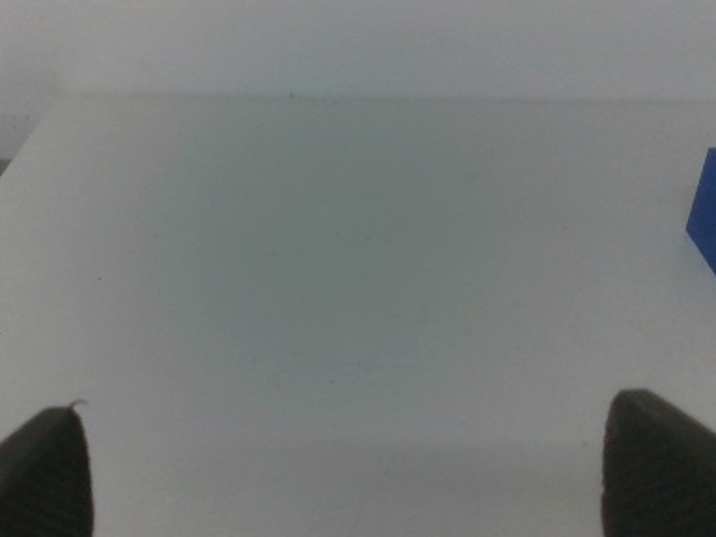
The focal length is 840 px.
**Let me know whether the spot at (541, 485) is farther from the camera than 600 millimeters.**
No

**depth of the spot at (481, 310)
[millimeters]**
410 millimeters

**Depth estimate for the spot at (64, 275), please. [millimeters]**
420 millimeters

